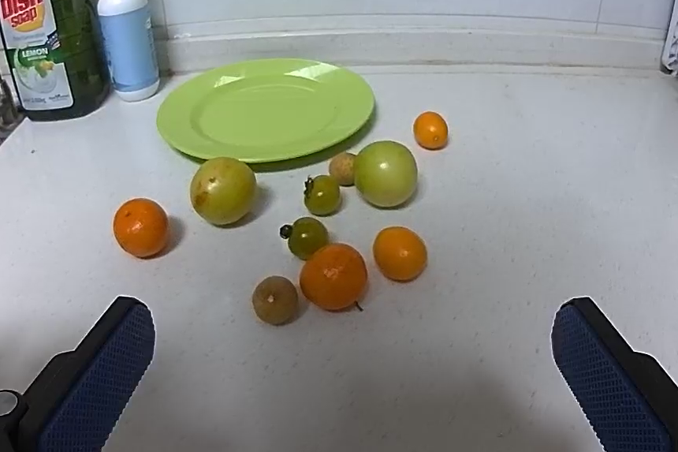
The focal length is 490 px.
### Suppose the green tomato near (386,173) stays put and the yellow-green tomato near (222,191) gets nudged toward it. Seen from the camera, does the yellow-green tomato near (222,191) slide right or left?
Right.

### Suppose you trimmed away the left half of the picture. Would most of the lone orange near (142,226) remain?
No.

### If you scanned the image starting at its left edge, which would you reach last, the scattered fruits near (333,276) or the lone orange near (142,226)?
The scattered fruits.

